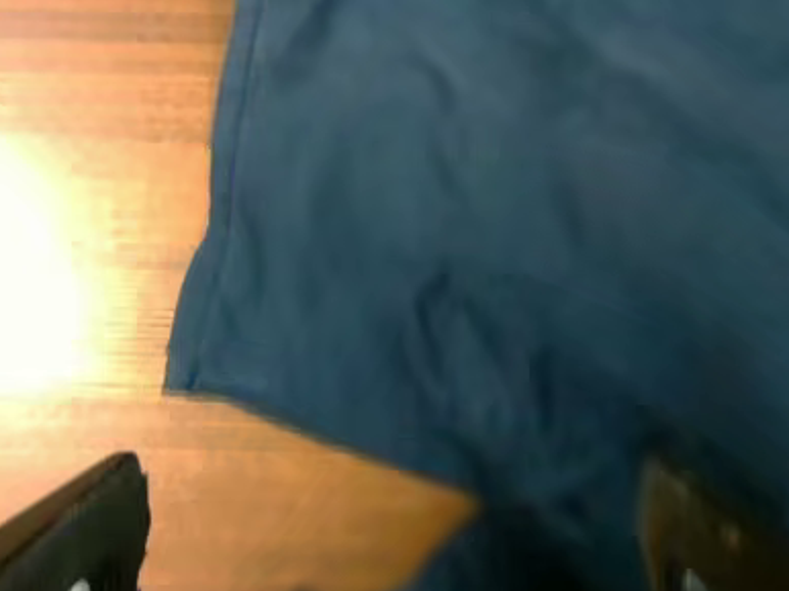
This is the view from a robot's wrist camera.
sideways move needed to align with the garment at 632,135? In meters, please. 0.10 meters right
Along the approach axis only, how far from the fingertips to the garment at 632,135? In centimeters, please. 22 centimeters
